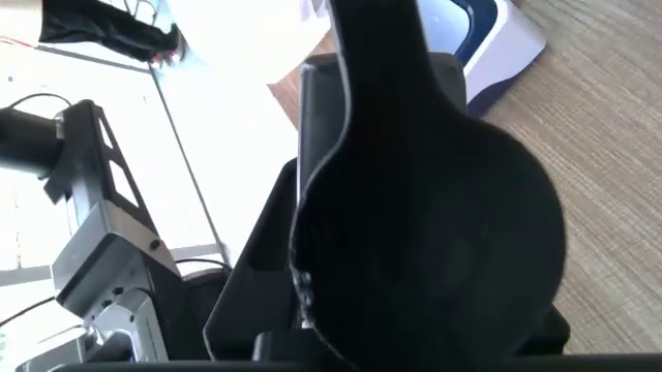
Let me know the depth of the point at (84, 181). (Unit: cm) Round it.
42 cm
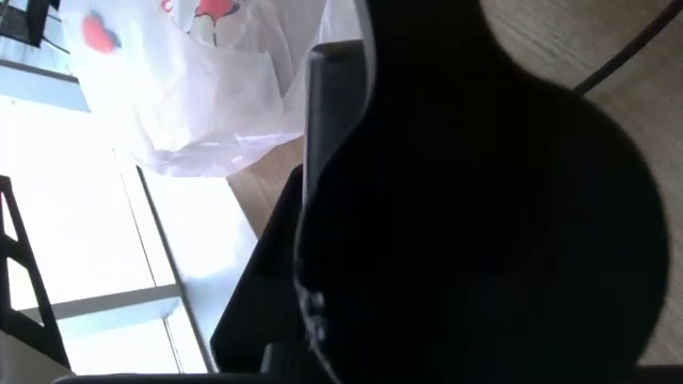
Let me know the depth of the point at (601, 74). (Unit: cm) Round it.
15 cm
